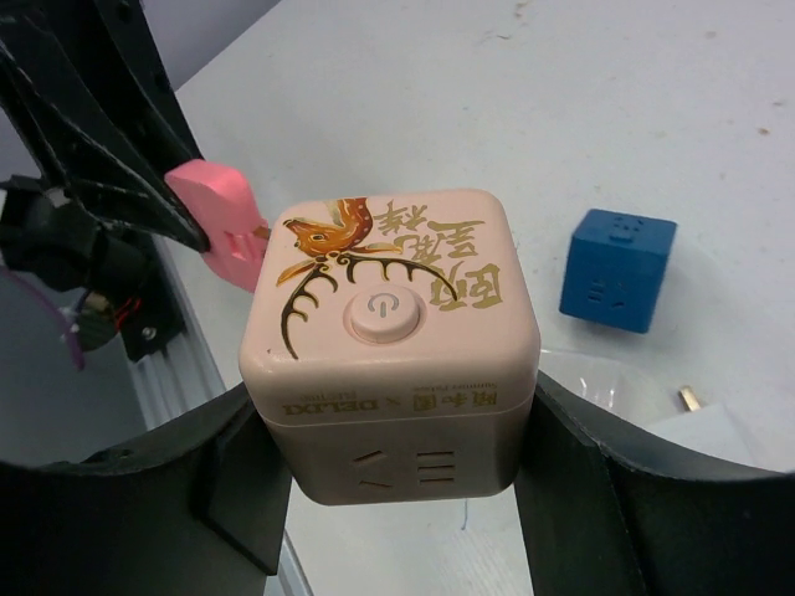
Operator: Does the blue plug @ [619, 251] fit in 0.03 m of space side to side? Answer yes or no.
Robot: no
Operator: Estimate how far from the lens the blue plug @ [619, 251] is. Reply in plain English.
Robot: From the lens, the blue plug @ [619, 251] is about 0.298 m away.
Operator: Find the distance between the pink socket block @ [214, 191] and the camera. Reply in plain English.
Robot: Looking through the camera, the pink socket block @ [214, 191] is about 0.212 m away.
